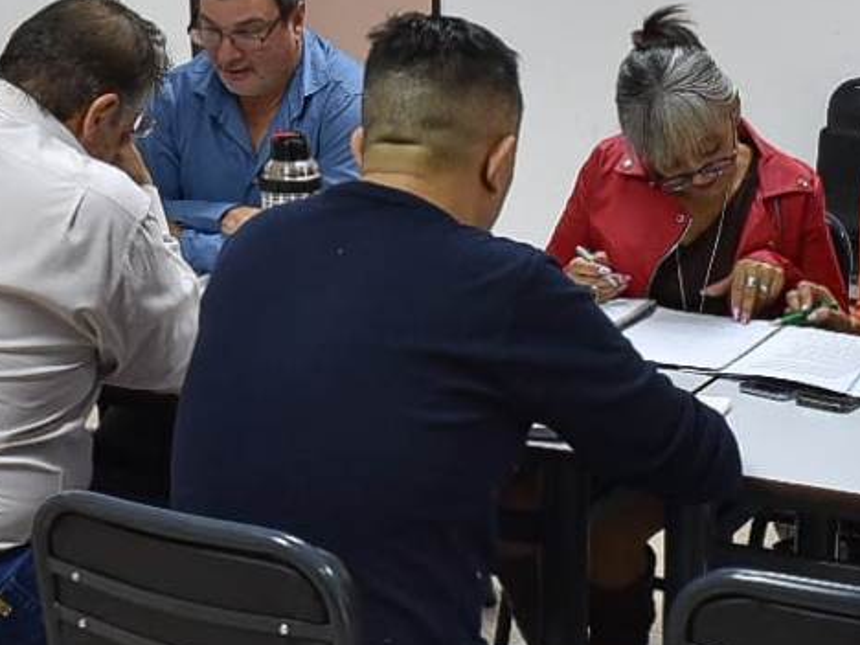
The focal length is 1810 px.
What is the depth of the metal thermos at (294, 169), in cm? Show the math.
Edge pixels: (287, 130), (287, 204)
True size parallel to the image plane ≈ 13.0 cm
Apparent size = 204 - 130 = 74 px
Distance from the camera = focal length * true size / apparent size = 1810 * 13.0 / 74 = 318.0 cm
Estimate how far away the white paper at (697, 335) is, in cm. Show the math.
Edge pixels: (622, 330), (754, 347)
True size parallel to the image plane ≈ 20.3 cm
Apparent size = sqrt((754 - 622)^2 + (347 - 330)^2) = 133 px
Distance from the camera = focal length * true size / apparent size = 1810 * 20.3 / 133 = 276.3 cm
